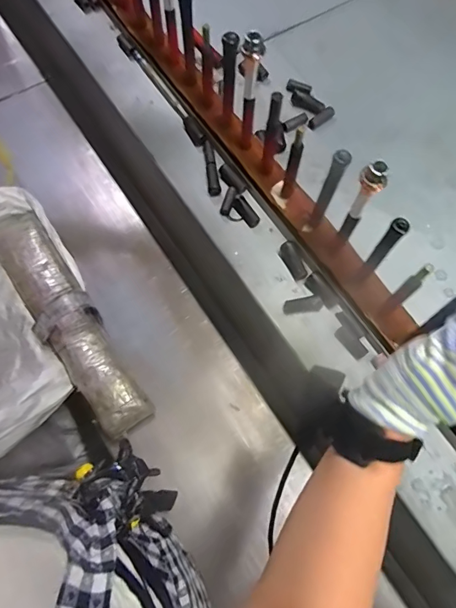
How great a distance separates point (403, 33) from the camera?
776 millimetres

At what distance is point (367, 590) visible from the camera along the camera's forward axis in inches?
12.90

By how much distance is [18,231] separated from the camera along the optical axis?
768 millimetres

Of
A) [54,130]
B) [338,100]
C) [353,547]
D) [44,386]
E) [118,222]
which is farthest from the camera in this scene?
[54,130]

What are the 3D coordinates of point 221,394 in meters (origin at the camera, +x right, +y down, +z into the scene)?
(-0.011, 0.150, 0.735)

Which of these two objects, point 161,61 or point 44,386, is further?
point 161,61

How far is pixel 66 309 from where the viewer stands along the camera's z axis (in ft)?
2.23

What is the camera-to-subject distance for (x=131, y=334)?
0.79 meters

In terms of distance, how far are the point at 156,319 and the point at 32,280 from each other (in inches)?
8.59

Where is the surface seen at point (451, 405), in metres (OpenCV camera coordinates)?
(0.157, 0.071, 0.308)

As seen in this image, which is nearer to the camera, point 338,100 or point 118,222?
point 338,100

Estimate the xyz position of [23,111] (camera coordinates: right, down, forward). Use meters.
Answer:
(-0.452, -0.425, 0.971)

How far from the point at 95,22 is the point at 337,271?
0.66m

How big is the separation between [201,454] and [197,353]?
0.551 feet

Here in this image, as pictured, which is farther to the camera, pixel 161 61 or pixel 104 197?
pixel 104 197

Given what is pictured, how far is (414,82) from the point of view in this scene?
0.74 meters

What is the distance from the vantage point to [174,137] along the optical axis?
0.70 metres

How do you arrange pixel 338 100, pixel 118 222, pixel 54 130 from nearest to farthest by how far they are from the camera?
pixel 338 100, pixel 118 222, pixel 54 130

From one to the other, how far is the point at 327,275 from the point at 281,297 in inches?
2.68

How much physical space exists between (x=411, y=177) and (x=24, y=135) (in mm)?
798

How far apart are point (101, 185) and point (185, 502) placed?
61.2 centimetres

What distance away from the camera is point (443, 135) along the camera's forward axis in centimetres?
69.7

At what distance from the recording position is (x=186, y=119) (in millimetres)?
696
